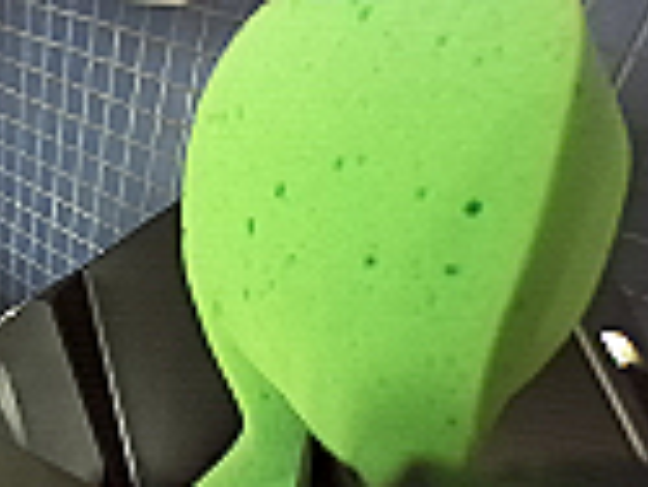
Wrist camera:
Operator: Seen from the camera, which is farther off, pixel (x=194, y=95) or pixel (x=640, y=111)?
Robot: pixel (x=194, y=95)
Operator: Taking 50 cm as the threshold, is the blue mosaic floor @ (x=80, y=137) beyond it from the camera? Reply YES or NO.
Robot: YES
Operator: Tell which is farther away: pixel (x=49, y=194) or pixel (x=142, y=101).
Robot: pixel (x=49, y=194)
Operator: Which is closer to where the photo was taken from, pixel (x=85, y=220) or pixel (x=90, y=354)?
Robot: pixel (x=90, y=354)
